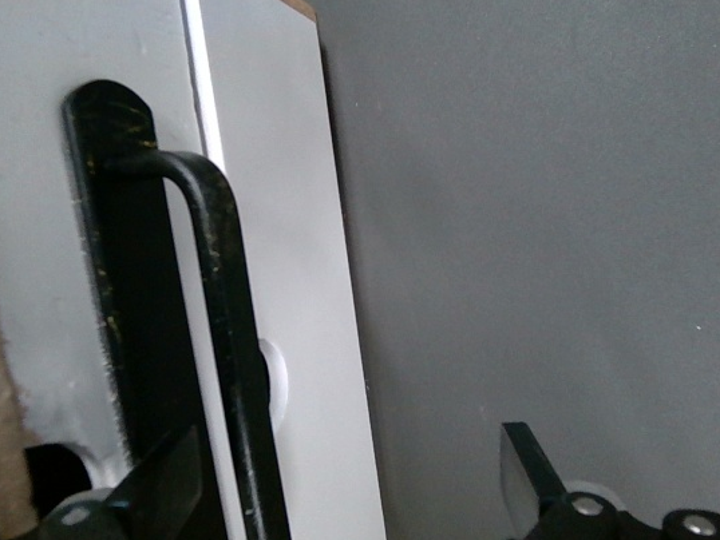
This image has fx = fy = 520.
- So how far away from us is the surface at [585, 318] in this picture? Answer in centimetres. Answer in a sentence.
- The surface at [585, 318] is at a depth of 25.8 centimetres.
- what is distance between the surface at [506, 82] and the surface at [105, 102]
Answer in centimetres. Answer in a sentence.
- The distance of the surface at [506, 82] from the surface at [105, 102] is about 18.5 centimetres.
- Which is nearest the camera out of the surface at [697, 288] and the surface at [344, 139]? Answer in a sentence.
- Between the surface at [697, 288] and the surface at [344, 139], the one more in the foreground is the surface at [697, 288].
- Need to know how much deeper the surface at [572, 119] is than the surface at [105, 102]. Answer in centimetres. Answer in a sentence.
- The depth of the surface at [572, 119] exceeds that of the surface at [105, 102] by 10.0 centimetres.
